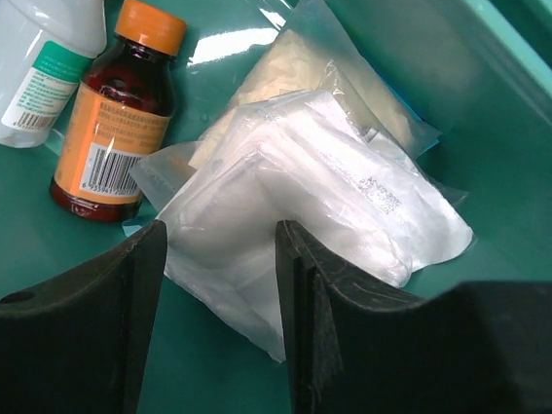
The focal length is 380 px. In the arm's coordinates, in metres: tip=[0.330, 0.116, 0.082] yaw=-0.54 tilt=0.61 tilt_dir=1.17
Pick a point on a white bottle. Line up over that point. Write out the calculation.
White bottle: pixel (42, 34)
Spot straight below the gripper: (220, 226)
Gap right in the picture ≈ -0.075 m
Gap up in the picture ≈ 0.072 m
Picture right, in the arm's axes = (cos(yaw), sin(yaw)) = (cos(-0.54), sin(-0.54)) = (0.858, -0.514)
Picture up, in the arm's axes = (-sin(yaw), cos(yaw)) = (0.514, 0.858)
Move = gap right · picture right + gap up · picture up = -0.075 · (0.858, -0.514) + 0.072 · (0.514, 0.858) = (-0.027, 0.100) m
New position = tip + move = (0.330, 0.116) + (-0.027, 0.100) = (0.303, 0.216) m
Length of the move = √((-0.027)² + 0.100²) = 0.104 m
Lined up to begin with (within 0.02 m)? 0.104 ≥ 0.02, so no
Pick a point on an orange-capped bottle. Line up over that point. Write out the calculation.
Orange-capped bottle: pixel (125, 106)
Spot straight below the gripper: (220, 226)
Gap right in the picture ≈ -0.043 m
Gap up in the picture ≈ 0.044 m
Picture right, in the arm's axes = (cos(yaw), sin(yaw)) = (cos(-0.54), sin(-0.54)) = (0.858, -0.514)
Picture up, in the arm's axes = (-sin(yaw), cos(yaw)) = (0.514, 0.858)
Move = gap right · picture right + gap up · picture up = -0.043 · (0.858, -0.514) + 0.044 · (0.514, 0.858) = (-0.014, 0.060) m
New position = tip + move = (0.330, 0.116) + (-0.014, 0.060) = (0.316, 0.176) m
Length of the move = √((-0.014)² + 0.060²) = 0.062 m
Lined up to begin with (within 0.02 m)? 0.062 ≥ 0.02, so no
